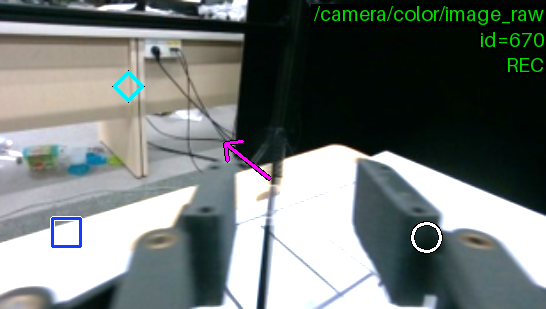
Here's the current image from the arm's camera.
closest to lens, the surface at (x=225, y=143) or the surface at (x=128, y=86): the surface at (x=128, y=86)
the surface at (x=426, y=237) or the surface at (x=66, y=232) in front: the surface at (x=426, y=237)
